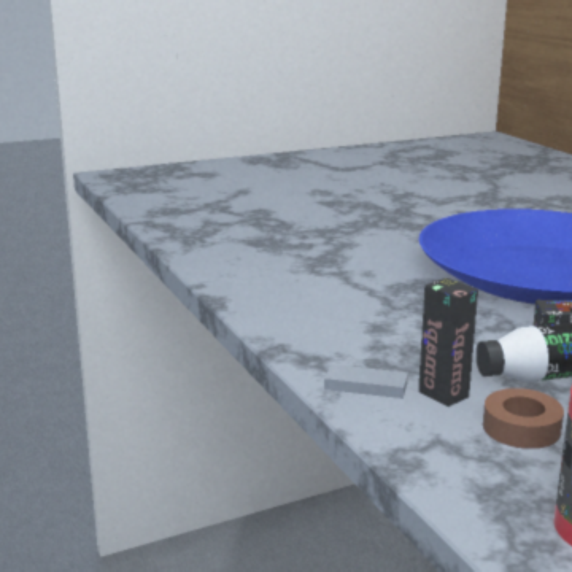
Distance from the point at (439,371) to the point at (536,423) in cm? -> 9.2 centimetres.
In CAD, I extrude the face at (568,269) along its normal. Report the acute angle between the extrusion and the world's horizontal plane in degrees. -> 90°.
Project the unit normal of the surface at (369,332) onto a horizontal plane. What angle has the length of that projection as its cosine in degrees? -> 90°.
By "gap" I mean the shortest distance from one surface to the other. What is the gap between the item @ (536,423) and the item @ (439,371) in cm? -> 2.8 centimetres.
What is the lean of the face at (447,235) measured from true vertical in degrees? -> 52°.
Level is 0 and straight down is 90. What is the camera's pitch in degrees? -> 21°.
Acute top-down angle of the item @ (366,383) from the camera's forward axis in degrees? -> 76°.
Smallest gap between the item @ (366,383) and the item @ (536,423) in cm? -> 6.8 centimetres.
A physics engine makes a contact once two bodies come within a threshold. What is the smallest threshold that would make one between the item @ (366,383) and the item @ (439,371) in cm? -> 1.1 centimetres.
